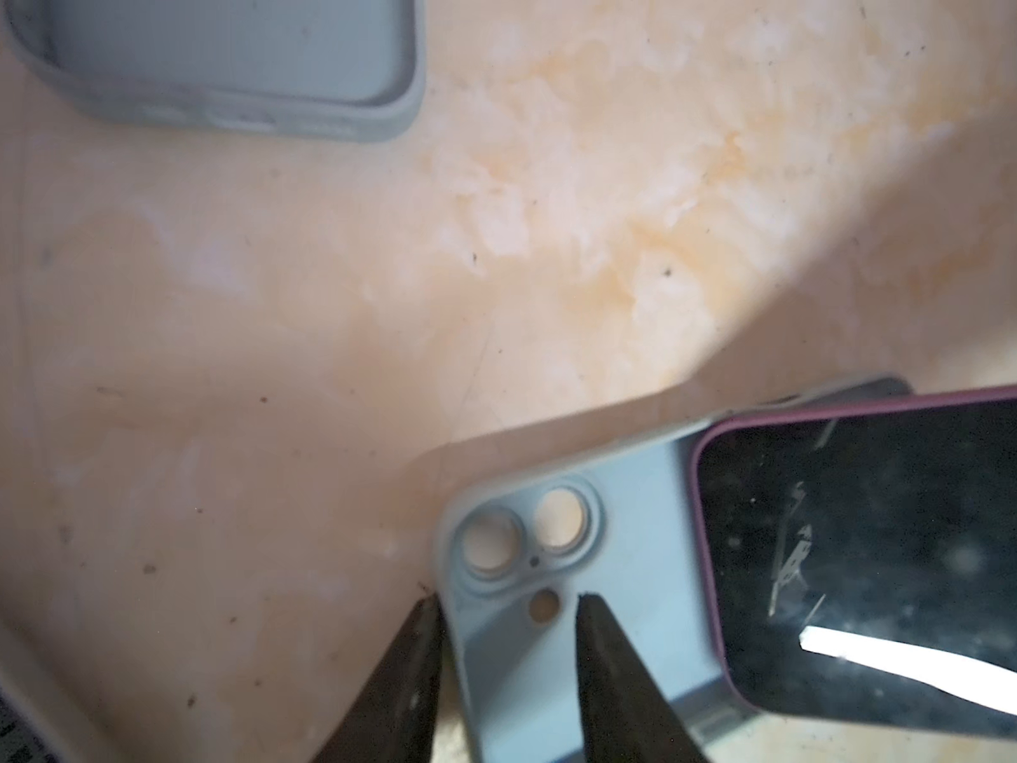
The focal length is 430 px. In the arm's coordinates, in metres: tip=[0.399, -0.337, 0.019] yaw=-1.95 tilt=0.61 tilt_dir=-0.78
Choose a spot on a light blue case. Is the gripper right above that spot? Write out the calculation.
Light blue case: at (634, 560)
Going straight down, the gripper lands at: (501, 615)
Offset right in the picture ≈ 0.034 m
Offset up in the picture ≈ 0.009 m
Picture right, in the arm's axes = (cos(yaw), sin(yaw)) = (cos(-1.95), sin(-1.95)) = (-0.370, -0.929)
Picture up, in the arm's axes = (-sin(yaw), cos(yaw)) = (0.929, -0.370)
Move = offset right * picture right + offset up * picture up = 0.034 * (-0.370, -0.929) + 0.009 * (0.929, -0.370) = (-0.004, -0.035) m
New position = tip + move = (0.399, -0.337) + (-0.004, -0.035) = (0.395, -0.372) m
Distance to move = sqrt((-0.004)^2 + (-0.035)^2) = 0.035 m
Lined up (within 0.02 m)? 0.035 >= 0.02, so no
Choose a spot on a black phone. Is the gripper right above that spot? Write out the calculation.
Black phone: at (905, 526)
Going straight down, the gripper lands at: (501, 615)
Offset right in the picture ≈ 0.071 m
Offset up in the picture ≈ 0.023 m
Picture right, in the arm's axes = (cos(yaw), sin(yaw)) = (cos(-1.95), sin(-1.95)) = (-0.370, -0.929)
Picture up, in the arm's axes = (-sin(yaw), cos(yaw)) = (0.929, -0.370)
Move = offset right * picture right + offset up * picture up = 0.071 * (-0.370, -0.929) + 0.023 * (0.929, -0.370) = (-0.005, -0.074) m
New position = tip + move = (0.399, -0.337) + (-0.005, -0.074) = (0.394, -0.411) m
Distance to move = sqrt((-0.005)^2 + (-0.074)^2) = 0.074 m
Lined up (within 0.02 m)? 0.074 >= 0.02, so no
